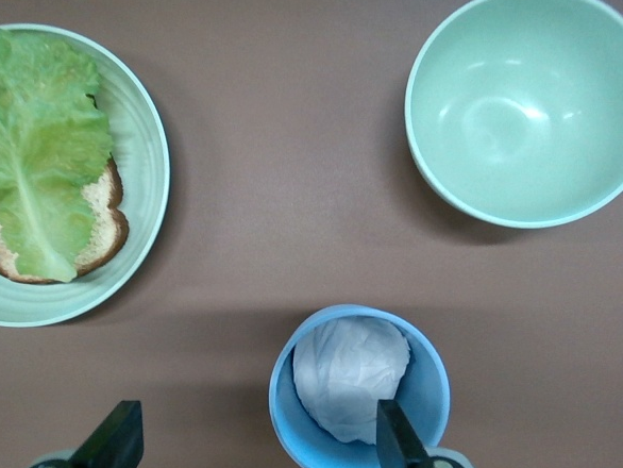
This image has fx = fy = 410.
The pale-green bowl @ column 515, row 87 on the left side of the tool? Nope.
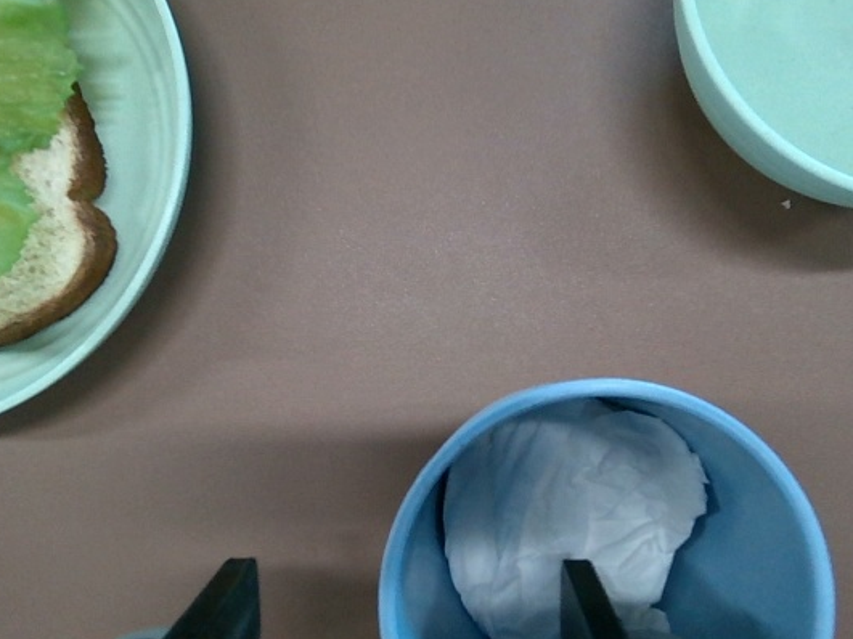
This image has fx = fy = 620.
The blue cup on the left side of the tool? Nope.
